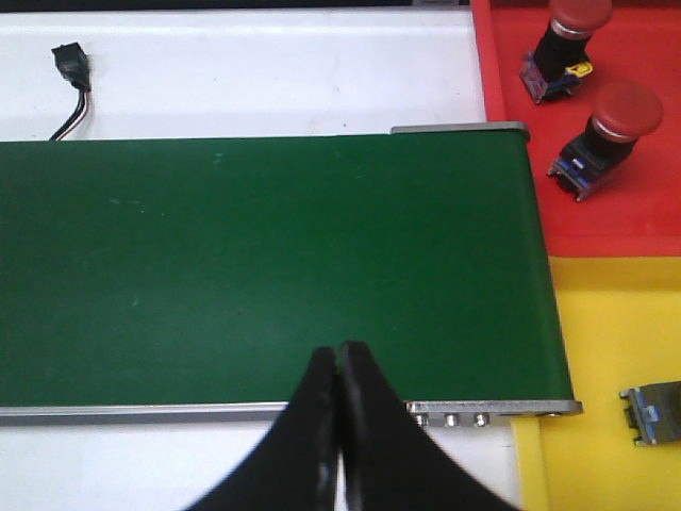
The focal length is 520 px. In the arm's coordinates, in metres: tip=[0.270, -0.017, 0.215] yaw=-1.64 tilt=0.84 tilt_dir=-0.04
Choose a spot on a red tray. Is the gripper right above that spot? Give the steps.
Red tray: pixel (630, 217)
Where the gripper would land: (362, 452)
Error right in the picture ≈ 0.183 m
Error up in the picture ≈ 0.150 m
Picture right, in the arm's axes = (cos(yaw), sin(yaw)) = (cos(-1.64), sin(-1.64)) = (-0.069, -0.998)
Picture up, in the arm's axes = (-sin(yaw), cos(yaw)) = (0.998, -0.069)
Move = error right * picture right + error up * picture up = 0.183 * (-0.069, -0.998) + 0.150 * (0.998, -0.069) = (0.137, -0.193) m
Goal = tip + move = (0.270, -0.017) + (0.137, -0.193) = (0.407, -0.210) m
Distance to move = sqrt(0.137^2 + (-0.193)^2) = 0.237 m
Lined up (within 0.02 m)? 0.237 >= 0.02, so no
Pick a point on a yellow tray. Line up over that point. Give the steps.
Yellow tray: pixel (580, 462)
Where the gripper would land: (362, 452)
Error right in the picture ≈ 0.118 m
Error up in the picture ≈ -0.001 m
Picture right, in the arm's axes = (cos(yaw), sin(yaw)) = (cos(-1.64), sin(-1.64)) = (-0.069, -0.998)
Picture up, in the arm's axes = (-sin(yaw), cos(yaw)) = (0.998, -0.069)
Move = error right * picture right + error up * picture up = 0.118 * (-0.069, -0.998) + (-0.001) * (0.998, -0.069) = (-0.009, -0.118) m
Goal = tip + move = (0.270, -0.017) + (-0.009, -0.118) = (0.261, -0.135) m
Distance to move = sqrt((-0.009)^2 + (-0.118)^2) = 0.118 m
Lined up before the move (within 0.02 m)? 0.118 >= 0.02, so no
